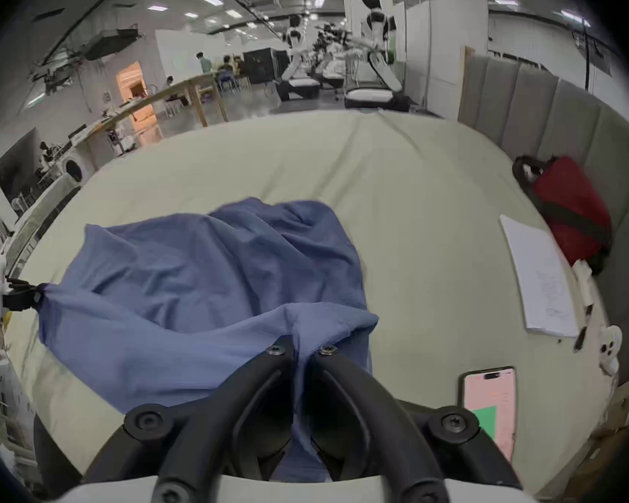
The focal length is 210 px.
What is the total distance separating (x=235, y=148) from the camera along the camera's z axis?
51.1 centimetres

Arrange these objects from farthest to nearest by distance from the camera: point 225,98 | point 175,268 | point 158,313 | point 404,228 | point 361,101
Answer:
1. point 225,98
2. point 361,101
3. point 404,228
4. point 175,268
5. point 158,313

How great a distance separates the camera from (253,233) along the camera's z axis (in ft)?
0.76

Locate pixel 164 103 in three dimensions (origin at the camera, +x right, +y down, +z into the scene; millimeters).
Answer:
(-4279, -4308, 4020)

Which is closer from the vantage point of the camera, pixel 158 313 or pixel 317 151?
pixel 158 313

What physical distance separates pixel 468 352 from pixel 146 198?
0.66 meters

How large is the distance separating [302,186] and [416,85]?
3.42 m

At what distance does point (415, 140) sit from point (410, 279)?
46.7 cm

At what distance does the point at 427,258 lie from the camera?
0.24 metres

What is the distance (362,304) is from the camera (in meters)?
0.20

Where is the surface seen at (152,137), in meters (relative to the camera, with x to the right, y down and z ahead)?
(-3.356, -2.398, 3.080)

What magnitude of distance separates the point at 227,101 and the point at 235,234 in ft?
18.45

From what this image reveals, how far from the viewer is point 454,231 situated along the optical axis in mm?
268

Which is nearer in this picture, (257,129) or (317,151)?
(317,151)

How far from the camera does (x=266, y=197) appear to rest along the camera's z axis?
338mm

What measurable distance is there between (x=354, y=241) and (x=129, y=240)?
1.220ft

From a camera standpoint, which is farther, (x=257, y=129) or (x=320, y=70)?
(x=320, y=70)

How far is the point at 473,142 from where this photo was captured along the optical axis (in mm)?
506

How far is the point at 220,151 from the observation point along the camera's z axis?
1.694 feet

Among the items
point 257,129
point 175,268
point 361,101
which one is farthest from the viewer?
point 361,101

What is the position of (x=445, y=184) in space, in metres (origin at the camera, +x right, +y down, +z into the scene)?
(0.256, -0.128, 0.346)

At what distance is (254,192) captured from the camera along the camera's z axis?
350 mm

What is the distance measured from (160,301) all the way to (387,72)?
2.51 metres
